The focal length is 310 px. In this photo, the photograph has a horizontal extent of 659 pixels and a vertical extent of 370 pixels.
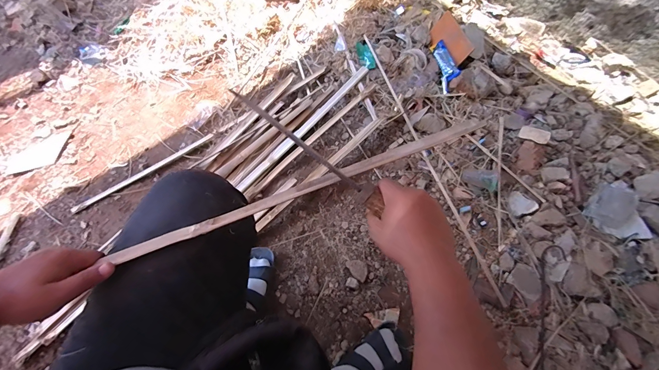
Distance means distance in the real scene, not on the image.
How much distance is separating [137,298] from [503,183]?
36.22 inches

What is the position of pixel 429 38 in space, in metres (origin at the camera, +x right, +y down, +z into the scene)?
(0.353, -0.519, 1.084)

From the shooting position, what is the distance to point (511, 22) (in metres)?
1.183

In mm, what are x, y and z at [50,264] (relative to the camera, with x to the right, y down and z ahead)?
(-322, 92, 354)

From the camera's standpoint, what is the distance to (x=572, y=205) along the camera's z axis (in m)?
0.884

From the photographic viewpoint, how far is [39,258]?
0.361m

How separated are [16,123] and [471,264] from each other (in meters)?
1.497

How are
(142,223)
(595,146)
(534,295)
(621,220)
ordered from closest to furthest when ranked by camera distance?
(142,223)
(534,295)
(621,220)
(595,146)

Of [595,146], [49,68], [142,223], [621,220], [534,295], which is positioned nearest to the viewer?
[142,223]

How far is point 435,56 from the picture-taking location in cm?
104.0

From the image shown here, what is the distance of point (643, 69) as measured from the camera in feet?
3.381

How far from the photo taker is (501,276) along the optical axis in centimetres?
78.7

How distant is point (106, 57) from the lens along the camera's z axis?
45.63 inches

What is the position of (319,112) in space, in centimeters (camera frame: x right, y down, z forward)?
(-3.3, -23.2, 98.4)

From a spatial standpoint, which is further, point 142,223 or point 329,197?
point 329,197

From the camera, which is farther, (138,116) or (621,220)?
(138,116)

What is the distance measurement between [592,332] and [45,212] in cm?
144.1

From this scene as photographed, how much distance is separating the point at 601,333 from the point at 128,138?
1.387 metres

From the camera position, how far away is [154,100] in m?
1.059

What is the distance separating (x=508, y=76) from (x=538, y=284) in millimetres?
690

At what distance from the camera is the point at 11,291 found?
1.075 feet

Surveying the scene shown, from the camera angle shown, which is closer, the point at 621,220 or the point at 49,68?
the point at 621,220

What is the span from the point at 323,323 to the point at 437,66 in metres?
0.876
